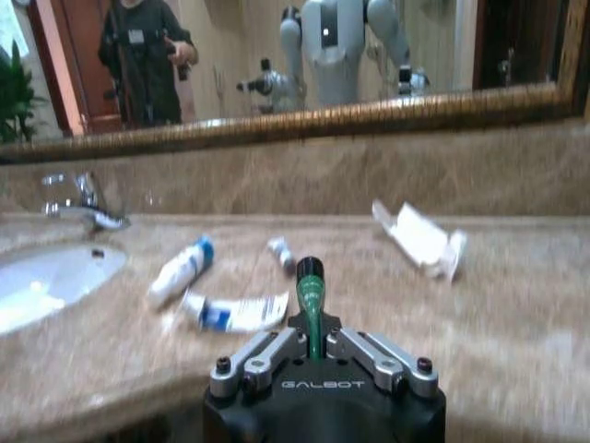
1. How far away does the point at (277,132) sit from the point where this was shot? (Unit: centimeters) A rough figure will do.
65
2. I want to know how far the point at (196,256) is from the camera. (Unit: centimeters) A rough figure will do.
51
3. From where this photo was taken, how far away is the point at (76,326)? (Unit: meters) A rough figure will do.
0.47
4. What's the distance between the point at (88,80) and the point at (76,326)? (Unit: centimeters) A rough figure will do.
240
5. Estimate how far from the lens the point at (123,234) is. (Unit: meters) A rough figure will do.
0.75
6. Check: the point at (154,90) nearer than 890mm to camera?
No
